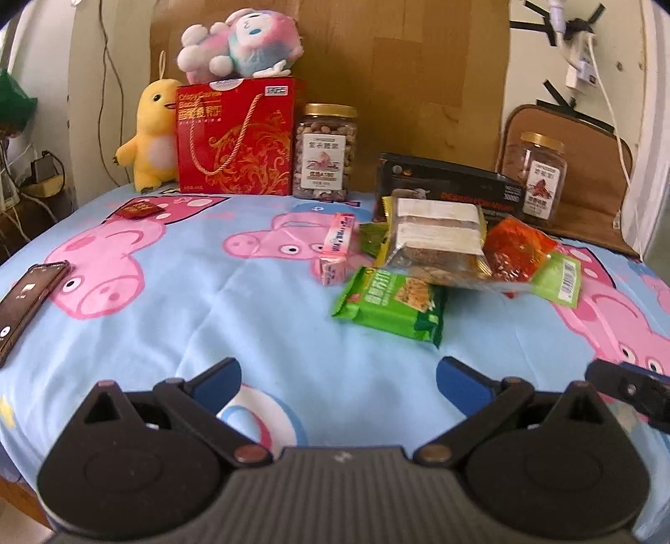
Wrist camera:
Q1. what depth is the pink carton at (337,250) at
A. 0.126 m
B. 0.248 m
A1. B

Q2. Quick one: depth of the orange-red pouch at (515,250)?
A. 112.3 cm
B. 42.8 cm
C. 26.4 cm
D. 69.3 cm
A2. C

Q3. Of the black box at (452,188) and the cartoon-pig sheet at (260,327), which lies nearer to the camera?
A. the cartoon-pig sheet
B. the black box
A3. A

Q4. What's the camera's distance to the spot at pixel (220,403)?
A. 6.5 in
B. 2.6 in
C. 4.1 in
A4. C

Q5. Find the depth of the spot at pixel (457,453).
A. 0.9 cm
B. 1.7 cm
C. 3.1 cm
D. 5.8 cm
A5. D

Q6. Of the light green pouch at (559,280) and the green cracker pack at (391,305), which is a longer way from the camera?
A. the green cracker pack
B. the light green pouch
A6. B

